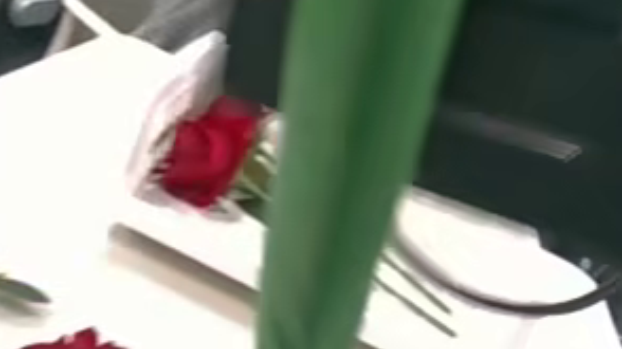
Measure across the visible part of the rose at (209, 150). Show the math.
Physical span ≈ 6.5 cm
Endpoints: (176, 133), (242, 167)
Span in the image = √((242 − 176)² + (167 − 133)²) = 74 px
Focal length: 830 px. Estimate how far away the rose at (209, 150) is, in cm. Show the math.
Distance from the camera = focal length × physical span / span in the image = 830 × 6.5 / 74 = 72.9 cm
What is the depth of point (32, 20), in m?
2.486
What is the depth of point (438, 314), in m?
0.781
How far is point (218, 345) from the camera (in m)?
0.603
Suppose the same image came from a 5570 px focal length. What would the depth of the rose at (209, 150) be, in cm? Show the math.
Distance from the camera = focal length × physical span / span in the image = 5570 × 6.5 / 74 = 489.3 cm
